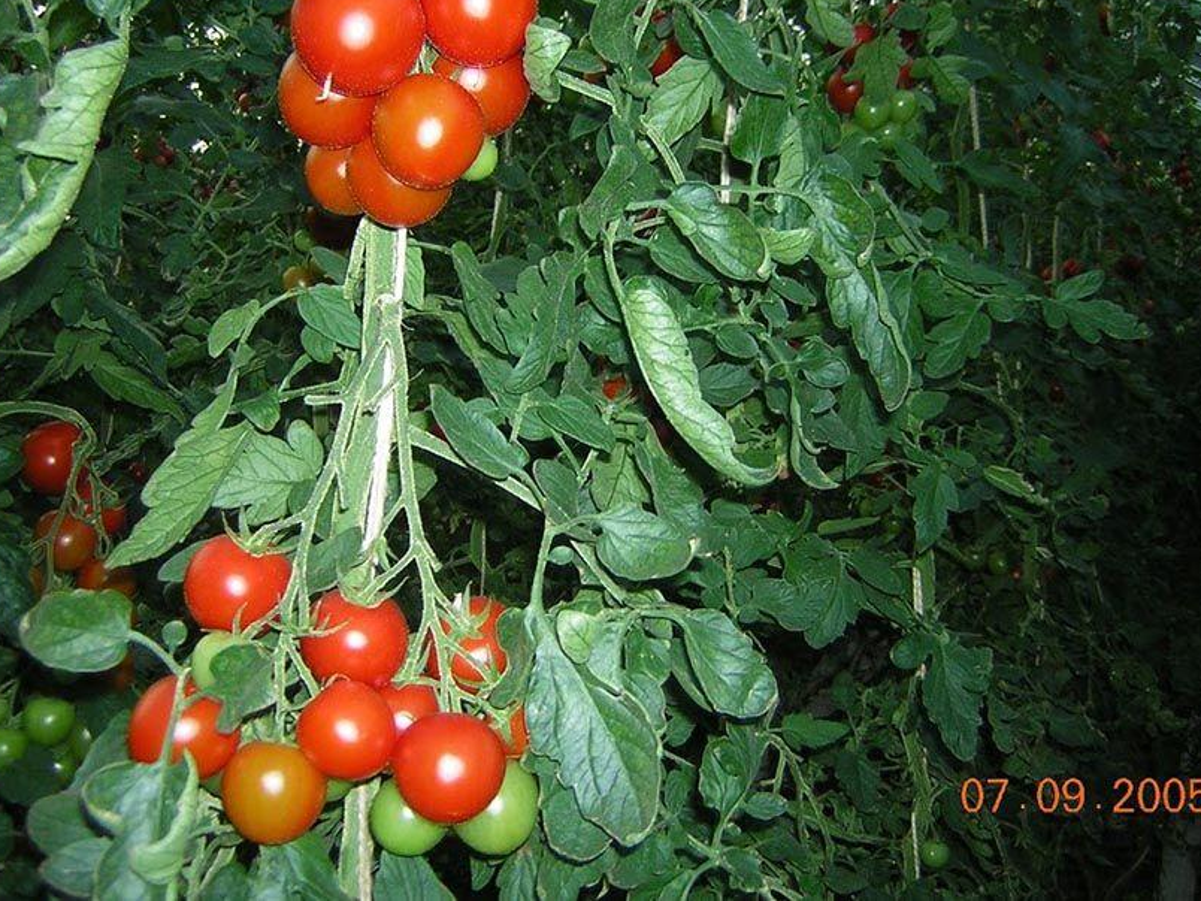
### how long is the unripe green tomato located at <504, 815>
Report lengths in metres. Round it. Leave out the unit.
0.04

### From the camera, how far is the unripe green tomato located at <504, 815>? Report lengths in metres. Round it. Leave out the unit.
0.66

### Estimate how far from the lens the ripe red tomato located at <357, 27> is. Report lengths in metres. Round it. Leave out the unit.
0.62

